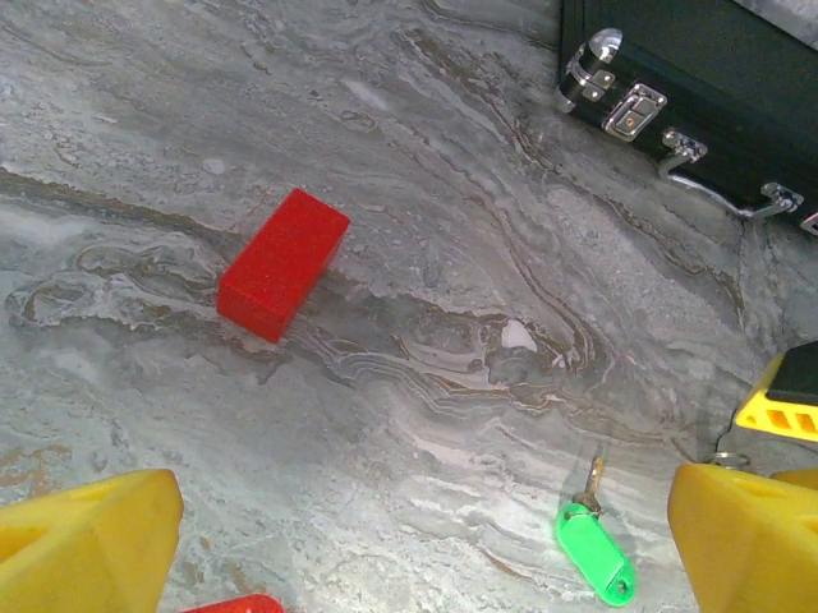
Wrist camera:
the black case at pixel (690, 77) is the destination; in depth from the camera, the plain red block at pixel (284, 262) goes farther
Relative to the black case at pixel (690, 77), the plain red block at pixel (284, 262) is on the left in the image.
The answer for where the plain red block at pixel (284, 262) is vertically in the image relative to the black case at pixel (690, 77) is down.
